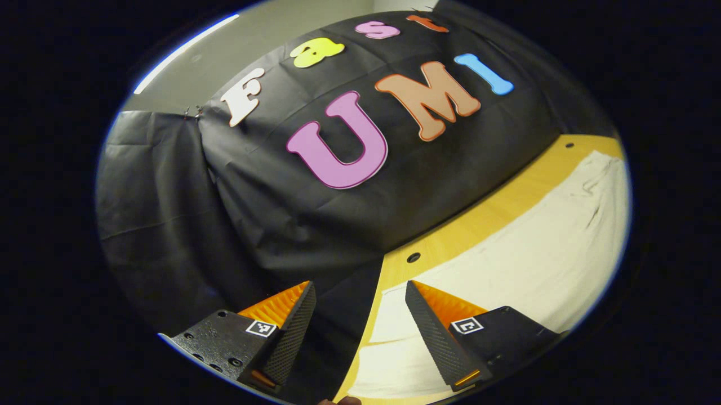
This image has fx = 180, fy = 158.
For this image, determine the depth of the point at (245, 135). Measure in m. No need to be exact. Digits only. 0.57
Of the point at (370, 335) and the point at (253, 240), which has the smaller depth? point at (370, 335)
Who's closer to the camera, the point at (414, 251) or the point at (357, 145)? point at (357, 145)
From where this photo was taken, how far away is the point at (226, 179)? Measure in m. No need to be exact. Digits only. 0.60
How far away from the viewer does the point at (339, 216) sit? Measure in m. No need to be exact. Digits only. 0.62
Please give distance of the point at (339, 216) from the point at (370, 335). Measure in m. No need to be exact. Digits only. 0.44
